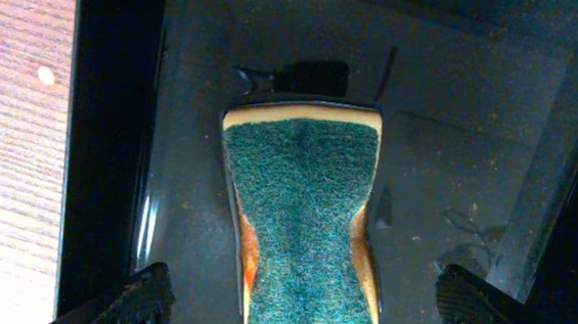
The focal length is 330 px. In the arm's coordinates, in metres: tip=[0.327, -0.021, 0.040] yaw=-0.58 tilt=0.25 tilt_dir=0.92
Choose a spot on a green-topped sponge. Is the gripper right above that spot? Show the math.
Green-topped sponge: at (301, 147)
Going straight down, the gripper lands at: (301, 252)
Error right in the picture ≈ 0.000 m
Error up in the picture ≈ 0.037 m
Picture right, in the arm's axes = (cos(yaw), sin(yaw)) = (cos(-0.58), sin(-0.58)) = (0.836, -0.548)
Picture up, in the arm's axes = (-sin(yaw), cos(yaw)) = (0.548, 0.836)
Move = error right × picture right + error up × picture up = 0.000 × (0.836, -0.548) + 0.037 × (0.548, 0.836) = (0.020, 0.031) m
Goal = tip + move = (0.327, -0.021) + (0.020, 0.031) = (0.347, 0.010) m
Length of the move = √(0.020² + 0.031²) = 0.037 m
Lined up (within 0.02 m)? 0.037 ≥ 0.02, so no
